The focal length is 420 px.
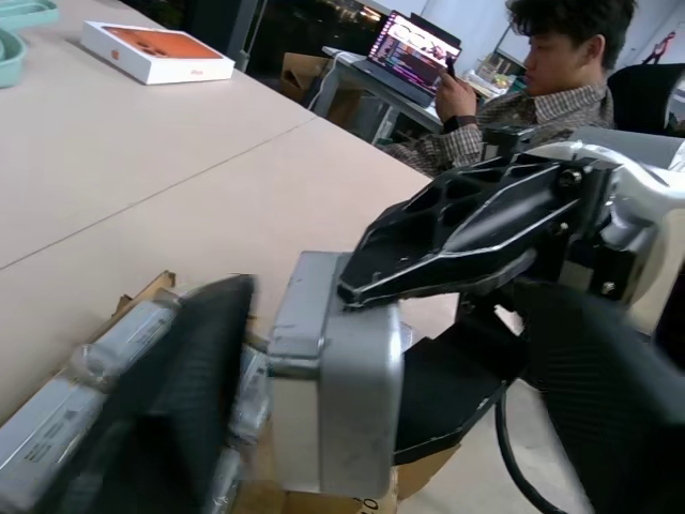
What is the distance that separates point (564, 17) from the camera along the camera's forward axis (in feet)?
2.65

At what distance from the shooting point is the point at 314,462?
8.3 centimetres

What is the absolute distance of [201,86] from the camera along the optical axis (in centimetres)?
54.8

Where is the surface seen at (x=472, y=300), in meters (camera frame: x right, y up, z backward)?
(0.044, -0.013, -0.146)

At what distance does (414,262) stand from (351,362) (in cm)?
2.2

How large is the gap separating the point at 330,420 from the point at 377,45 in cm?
152.2

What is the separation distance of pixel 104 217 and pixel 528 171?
0.889ft

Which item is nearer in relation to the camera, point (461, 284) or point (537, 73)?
point (461, 284)

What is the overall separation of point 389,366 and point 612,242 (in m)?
0.08

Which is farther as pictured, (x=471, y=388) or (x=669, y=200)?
(x=471, y=388)

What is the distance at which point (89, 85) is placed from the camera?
0.42m

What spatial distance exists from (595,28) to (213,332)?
100.7 cm

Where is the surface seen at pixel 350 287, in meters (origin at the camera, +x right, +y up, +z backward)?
(0.001, -0.005, -0.079)

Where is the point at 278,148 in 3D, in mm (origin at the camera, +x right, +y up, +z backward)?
(-78, 134, -492)

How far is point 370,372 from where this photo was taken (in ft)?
0.23

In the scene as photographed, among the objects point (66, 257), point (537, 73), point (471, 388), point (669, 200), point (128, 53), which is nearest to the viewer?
point (669, 200)

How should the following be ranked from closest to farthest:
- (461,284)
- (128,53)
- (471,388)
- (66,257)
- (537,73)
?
(461,284)
(471,388)
(66,257)
(128,53)
(537,73)

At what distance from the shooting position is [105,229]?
270 millimetres

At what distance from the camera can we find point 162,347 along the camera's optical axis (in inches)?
2.75

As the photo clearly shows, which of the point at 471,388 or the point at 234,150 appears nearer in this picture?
the point at 471,388

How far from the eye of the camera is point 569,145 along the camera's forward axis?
0.381 feet

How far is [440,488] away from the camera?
9.00 inches

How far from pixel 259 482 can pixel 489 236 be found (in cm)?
12.1
